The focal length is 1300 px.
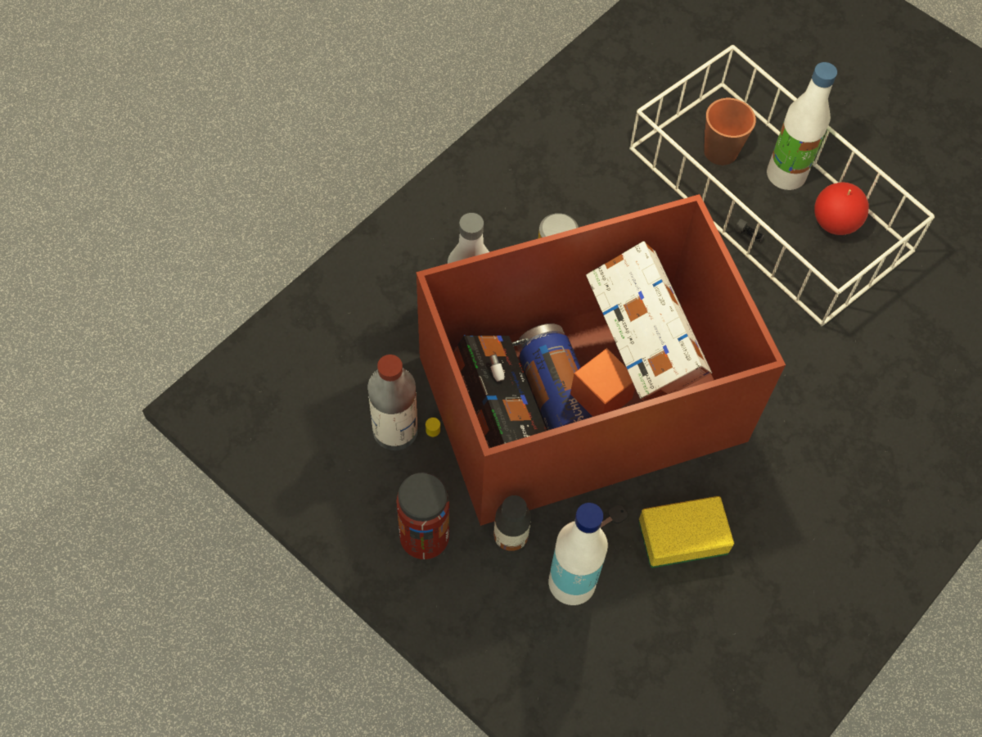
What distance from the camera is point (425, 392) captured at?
177.2cm

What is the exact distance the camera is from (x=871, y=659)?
1617 millimetres

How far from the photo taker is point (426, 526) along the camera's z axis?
155.5cm

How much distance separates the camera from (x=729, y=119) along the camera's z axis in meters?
1.95

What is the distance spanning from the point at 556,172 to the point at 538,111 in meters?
0.12

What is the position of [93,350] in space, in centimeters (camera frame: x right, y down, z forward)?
(-85.0, -3.8, 279.0)

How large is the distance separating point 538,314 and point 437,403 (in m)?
0.19

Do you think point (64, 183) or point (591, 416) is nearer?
point (591, 416)

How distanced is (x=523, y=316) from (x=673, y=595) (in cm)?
42.5

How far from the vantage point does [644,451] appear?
5.417 feet

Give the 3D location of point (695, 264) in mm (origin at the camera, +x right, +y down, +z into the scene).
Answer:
(272, -139, 1734)

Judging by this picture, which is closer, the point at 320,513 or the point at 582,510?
the point at 582,510

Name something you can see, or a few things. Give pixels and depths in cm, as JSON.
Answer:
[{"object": "sponge", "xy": [685, 531], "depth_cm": 164.8}]

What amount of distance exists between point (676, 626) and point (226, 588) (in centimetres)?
119.6

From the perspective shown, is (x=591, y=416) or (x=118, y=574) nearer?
(x=591, y=416)

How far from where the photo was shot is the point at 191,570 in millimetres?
2569

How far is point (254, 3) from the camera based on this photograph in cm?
325.9

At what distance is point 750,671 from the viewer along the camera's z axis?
63.23 inches
